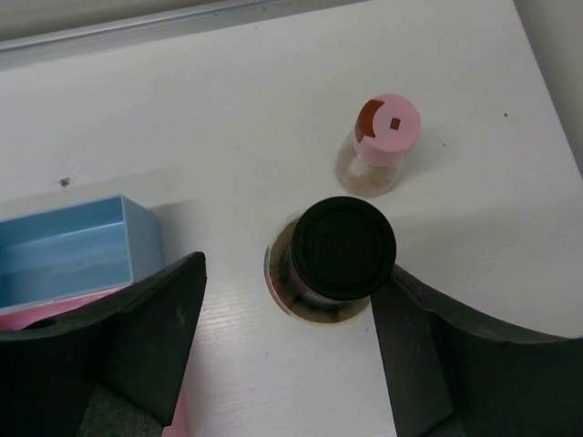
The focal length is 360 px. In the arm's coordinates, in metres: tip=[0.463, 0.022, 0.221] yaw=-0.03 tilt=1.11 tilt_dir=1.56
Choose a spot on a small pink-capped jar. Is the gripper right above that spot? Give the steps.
Small pink-capped jar: at (387, 127)
Spot straight below the gripper: (301, 284)
Gap right in the picture ≈ 0.067 m
Gap up in the picture ≈ 0.109 m
Picture right, in the arm's axes = (cos(yaw), sin(yaw)) = (cos(-0.03), sin(-0.03)) = (1.000, -0.030)
Picture up, in the arm's axes = (-sin(yaw), cos(yaw)) = (0.030, 1.000)
Move = gap right × picture right + gap up × picture up = 0.067 × (1.000, -0.030) + 0.109 × (0.030, 1.000) = (0.070, 0.107) m
New position = tip + move = (0.463, 0.022) + (0.070, 0.107) = (0.533, 0.129) m
Distance to move = √(0.070² + 0.107²) = 0.128 m
Lined up (within 0.02 m)? 0.128 ≥ 0.02, so no
